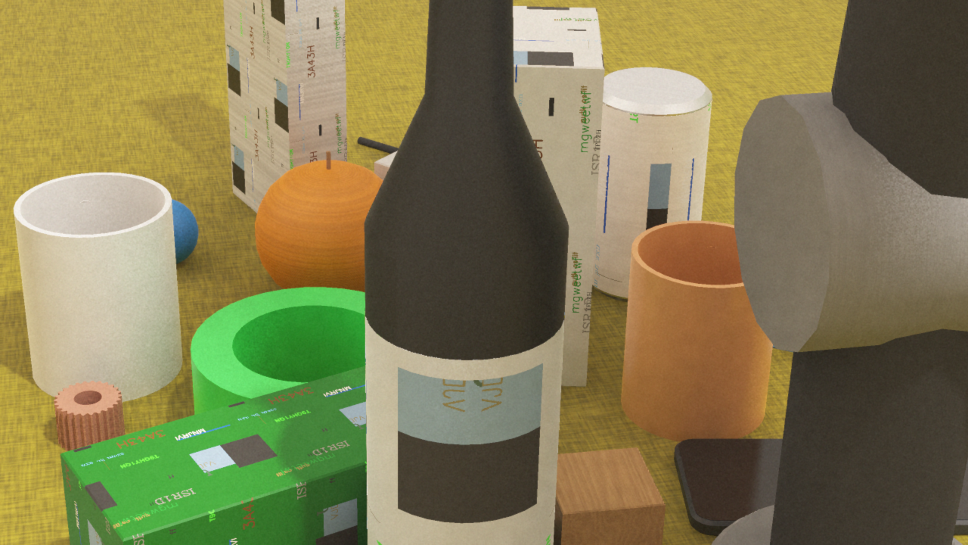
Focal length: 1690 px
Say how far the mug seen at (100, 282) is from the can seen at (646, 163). Roughly 0.301 meters in a straight line.
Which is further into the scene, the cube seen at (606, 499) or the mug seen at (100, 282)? The mug is the farther one.
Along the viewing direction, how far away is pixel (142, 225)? That's 0.829 meters.
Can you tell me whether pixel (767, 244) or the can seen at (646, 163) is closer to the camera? Pixel (767, 244) is closer.
